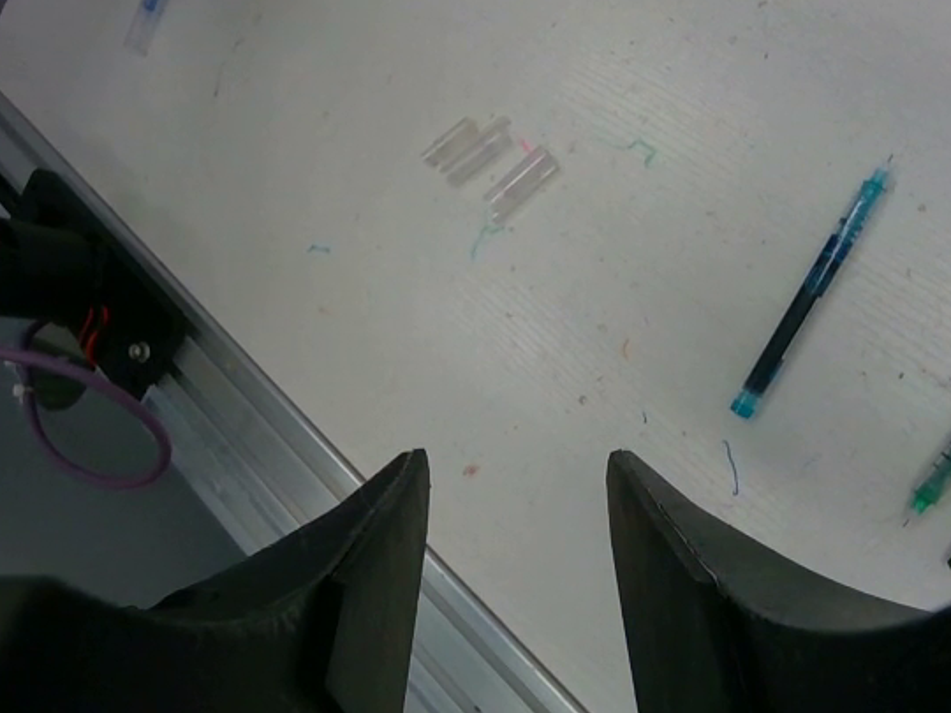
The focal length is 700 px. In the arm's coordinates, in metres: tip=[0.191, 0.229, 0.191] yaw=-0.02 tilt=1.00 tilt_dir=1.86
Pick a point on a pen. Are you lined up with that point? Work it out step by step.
Pen: at (847, 231)
Where the gripper would land, going straight down: (689, 402)
Error right in the image ≈ 0.067 m
Error up in the image ≈ 0.070 m
Image right, in the arm's axes = (cos(yaw), sin(yaw)) = (cos(-0.02), sin(-0.02)) = (1.000, -0.020)
Image up, in the arm's axes = (-sin(yaw), cos(yaw)) = (0.020, 1.000)
Move = error right × image right + error up × image up = 0.067 × (1.000, -0.020) + 0.070 × (0.020, 1.000) = (0.068, 0.069) m
Target = tip + move = (0.191, 0.229) + (0.068, 0.069) = (0.259, 0.298) m
Length of the move = √(0.068² + 0.069²) = 0.097 m
Lined up (within 0.02 m)? 0.097 ≥ 0.02, so no
